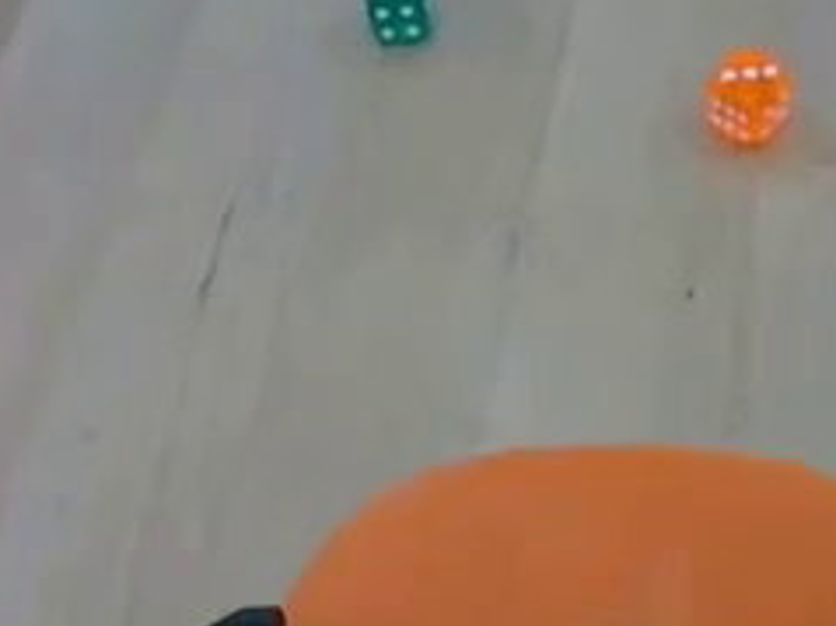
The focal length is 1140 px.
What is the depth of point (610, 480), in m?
0.126
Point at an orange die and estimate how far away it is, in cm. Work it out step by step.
Location: (746, 96)
Opposite edges: (748, 50), (748, 145)
Span in pixels = 145 - 50 = 95 px
True span ≈ 2.2 cm
Depth = focal length * true span / span in pixels = 1140 * 2.2 / 95 = 26.4 cm
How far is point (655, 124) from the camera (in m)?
0.280
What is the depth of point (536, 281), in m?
0.258
